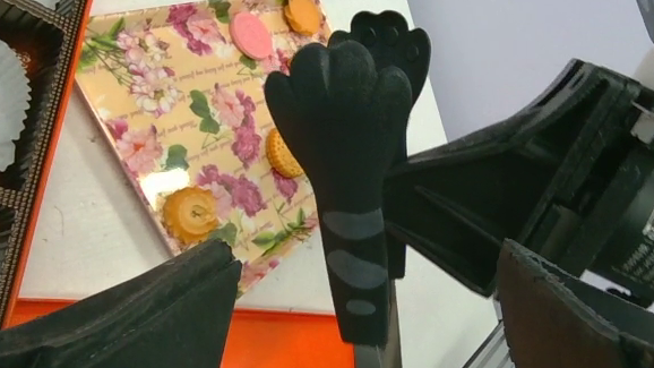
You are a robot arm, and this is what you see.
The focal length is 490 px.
- Which way, right or left, would I slide the gripper in a photo edit to move it toward the pink cookie located at x=249, y=32?
- left
- If I nudge the pink cookie located at x=249, y=32 horizontally to increase its separation from the gripper, does it move right or left?
- left
- Suppose a toy car drives from the orange cookie located at x=189, y=216 straight to the photo's left side. Does it have to cross the middle of the photo?
- no
- Sliding the camera sideways to get the orange cookie located at x=189, y=216 out of the shot quickest, which way should it move, left or right?
- right
